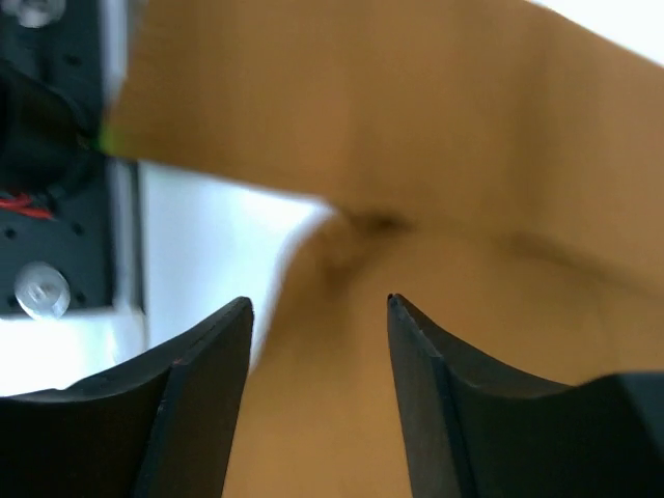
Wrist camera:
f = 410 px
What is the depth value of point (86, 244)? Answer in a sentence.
The estimated depth of point (86, 244) from the camera is 23.7 cm.
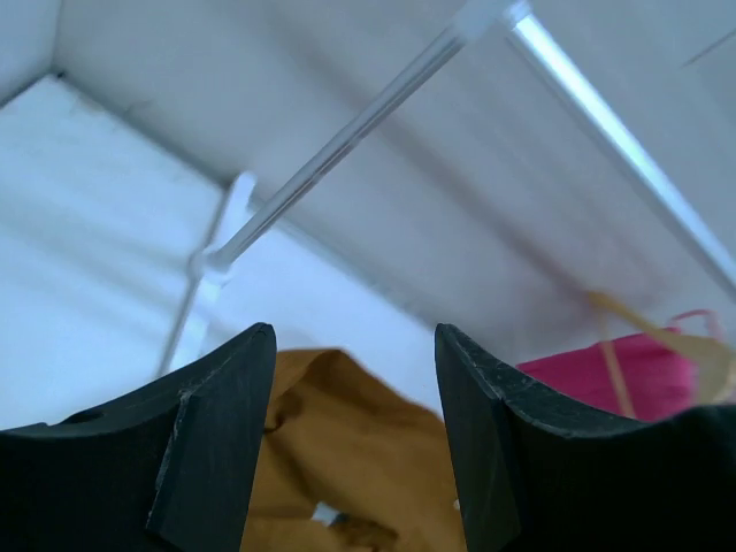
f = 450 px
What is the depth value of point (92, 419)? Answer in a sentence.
The estimated depth of point (92, 419) from the camera is 7.2 cm.
